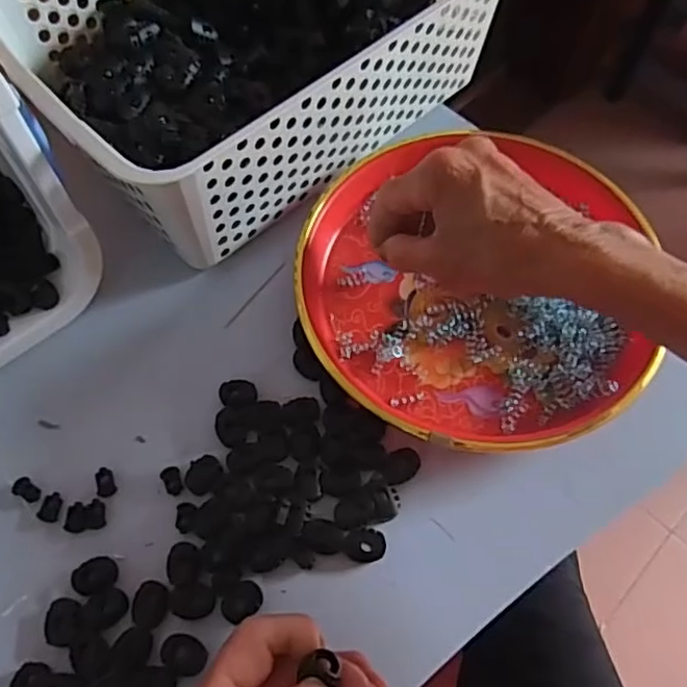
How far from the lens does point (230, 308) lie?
409 mm

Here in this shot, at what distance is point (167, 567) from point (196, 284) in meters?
0.18

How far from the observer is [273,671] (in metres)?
0.28

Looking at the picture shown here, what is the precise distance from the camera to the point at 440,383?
0.38 m

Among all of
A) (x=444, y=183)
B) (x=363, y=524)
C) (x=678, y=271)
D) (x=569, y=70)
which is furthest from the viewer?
(x=569, y=70)

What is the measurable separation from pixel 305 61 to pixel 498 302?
0.647 ft

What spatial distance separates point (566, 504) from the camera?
0.35 m

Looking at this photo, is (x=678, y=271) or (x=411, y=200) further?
(x=411, y=200)

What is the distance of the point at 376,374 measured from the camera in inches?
15.11

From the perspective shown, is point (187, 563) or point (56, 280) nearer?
point (187, 563)

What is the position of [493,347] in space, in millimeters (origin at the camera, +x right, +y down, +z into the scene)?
(91, 2, 387)

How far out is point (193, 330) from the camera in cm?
39.9

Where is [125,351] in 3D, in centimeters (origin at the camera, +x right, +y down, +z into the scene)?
(-13.5, 0.5, 39.2)

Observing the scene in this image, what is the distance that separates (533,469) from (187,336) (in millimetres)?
219

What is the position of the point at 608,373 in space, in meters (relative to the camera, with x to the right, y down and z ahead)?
(0.154, 0.017, 0.376)

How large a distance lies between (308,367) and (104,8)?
0.958 feet

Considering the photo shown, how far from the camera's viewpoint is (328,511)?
13.70 inches

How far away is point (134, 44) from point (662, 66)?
153.6 centimetres

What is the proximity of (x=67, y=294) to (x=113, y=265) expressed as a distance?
3.4cm

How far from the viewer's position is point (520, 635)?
1.559ft

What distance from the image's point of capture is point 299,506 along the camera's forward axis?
1.140 feet

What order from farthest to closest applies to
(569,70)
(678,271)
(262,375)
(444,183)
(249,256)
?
(569,70), (249,256), (262,375), (444,183), (678,271)

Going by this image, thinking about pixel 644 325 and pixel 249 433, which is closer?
pixel 644 325
